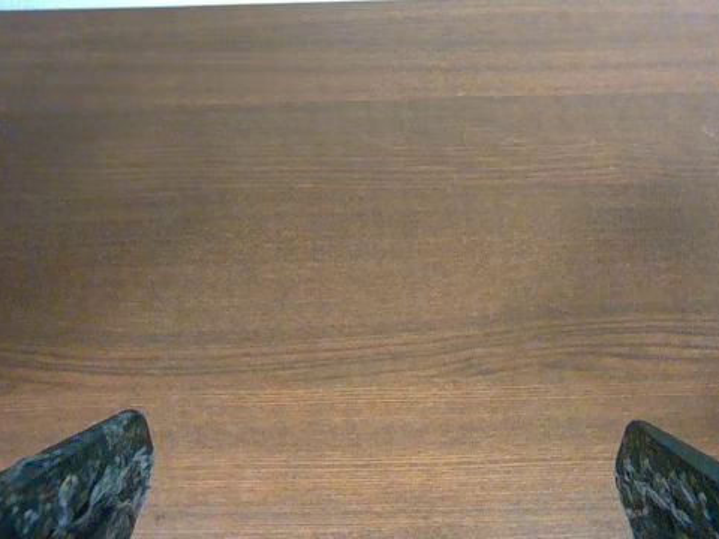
What's the distance from my viewpoint to the surface at (316, 193) in centimetres? Round it.
about 44 cm
What's the distance from my viewpoint to the surface at (399, 394) in centimetres? Round it.
about 36 cm
What's the distance from my viewpoint to the surface at (107, 289) in centimetres? Round it.
about 41 cm
